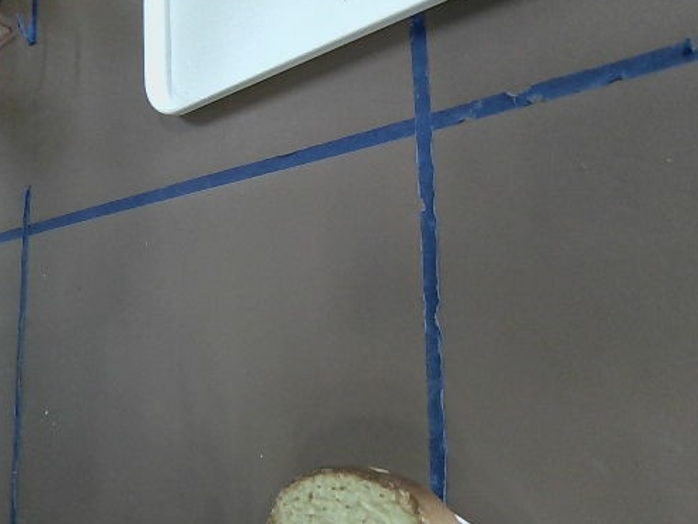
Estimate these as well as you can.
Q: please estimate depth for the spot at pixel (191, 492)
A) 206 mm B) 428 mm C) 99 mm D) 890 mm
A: B
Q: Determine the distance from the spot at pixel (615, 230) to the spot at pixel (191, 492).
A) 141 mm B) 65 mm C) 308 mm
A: C
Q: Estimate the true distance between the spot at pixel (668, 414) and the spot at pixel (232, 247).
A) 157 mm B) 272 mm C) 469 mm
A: B
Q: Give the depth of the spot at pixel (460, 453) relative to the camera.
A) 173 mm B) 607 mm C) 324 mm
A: C
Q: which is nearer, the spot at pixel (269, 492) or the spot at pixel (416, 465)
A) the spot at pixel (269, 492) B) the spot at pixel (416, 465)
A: B
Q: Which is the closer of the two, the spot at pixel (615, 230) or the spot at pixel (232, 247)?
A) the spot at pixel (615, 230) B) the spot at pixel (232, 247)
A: A
